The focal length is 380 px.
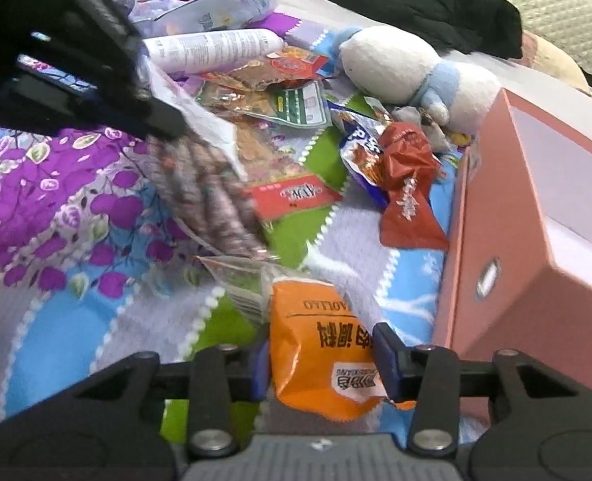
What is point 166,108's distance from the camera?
173 mm

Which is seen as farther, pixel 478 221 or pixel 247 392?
pixel 478 221

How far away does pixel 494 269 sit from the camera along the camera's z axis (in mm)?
178

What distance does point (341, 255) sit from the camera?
27.4 cm

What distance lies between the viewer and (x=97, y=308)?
0.193 metres

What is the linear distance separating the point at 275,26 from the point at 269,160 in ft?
0.979

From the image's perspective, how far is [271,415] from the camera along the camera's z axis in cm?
17.6

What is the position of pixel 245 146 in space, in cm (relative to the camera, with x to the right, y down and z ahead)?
(-4.8, -8.9, 34.7)

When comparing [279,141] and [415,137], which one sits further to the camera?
[279,141]

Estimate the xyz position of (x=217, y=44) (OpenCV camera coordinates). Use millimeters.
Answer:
(-102, -245, 424)

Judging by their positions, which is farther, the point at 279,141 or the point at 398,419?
the point at 279,141

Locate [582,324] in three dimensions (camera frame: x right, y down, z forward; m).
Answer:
(0.126, 0.038, 0.129)

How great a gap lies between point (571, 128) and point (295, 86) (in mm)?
333

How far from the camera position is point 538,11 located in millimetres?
1302

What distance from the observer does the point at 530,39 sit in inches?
35.52

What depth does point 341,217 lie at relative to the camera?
0.984 feet

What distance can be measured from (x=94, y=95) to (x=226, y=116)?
0.235 meters

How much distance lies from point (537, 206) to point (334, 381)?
0.415 ft

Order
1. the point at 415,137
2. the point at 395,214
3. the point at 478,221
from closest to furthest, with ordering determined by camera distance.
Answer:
the point at 478,221
the point at 395,214
the point at 415,137

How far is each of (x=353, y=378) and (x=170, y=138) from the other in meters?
0.141

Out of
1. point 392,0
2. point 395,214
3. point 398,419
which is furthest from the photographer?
point 392,0

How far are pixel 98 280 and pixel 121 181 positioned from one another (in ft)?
0.299

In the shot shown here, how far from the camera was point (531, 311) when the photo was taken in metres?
0.138
